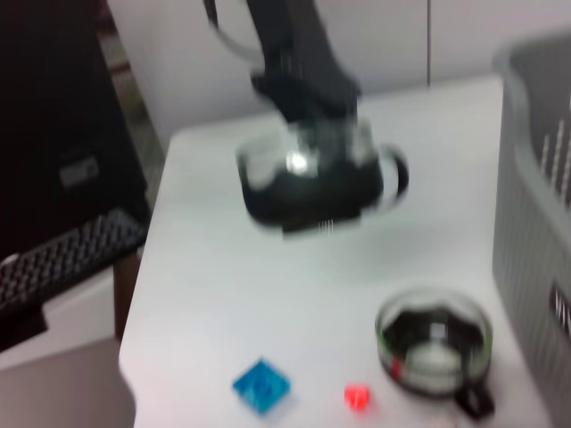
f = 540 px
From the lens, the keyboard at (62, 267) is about 82.9 cm away.
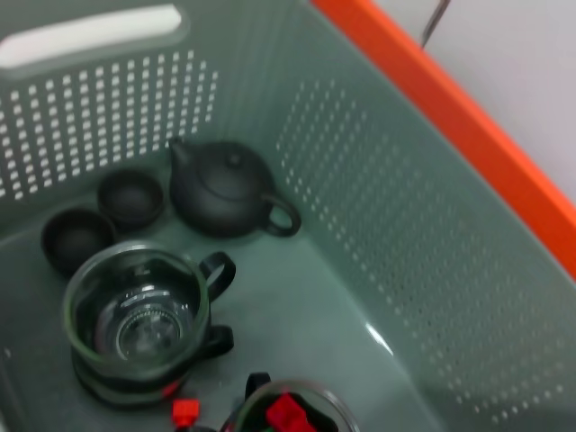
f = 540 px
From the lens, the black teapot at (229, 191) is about 39.0 cm away.
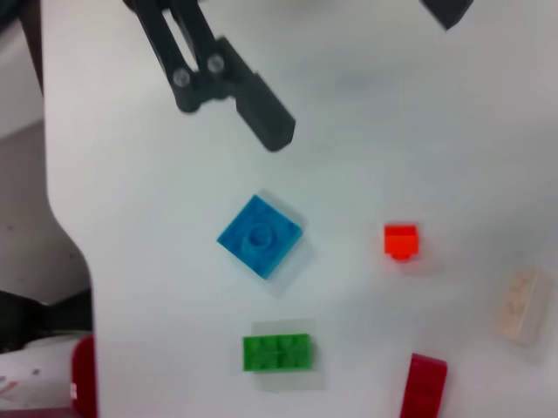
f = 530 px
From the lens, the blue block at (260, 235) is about 26.5 cm away.
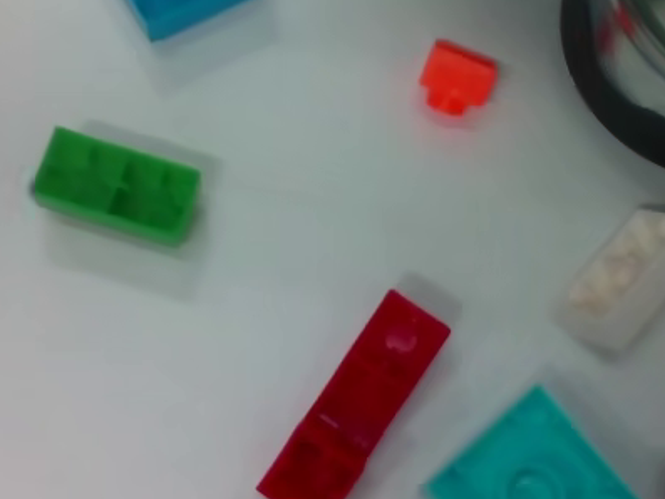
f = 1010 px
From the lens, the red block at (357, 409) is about 20.5 cm away.
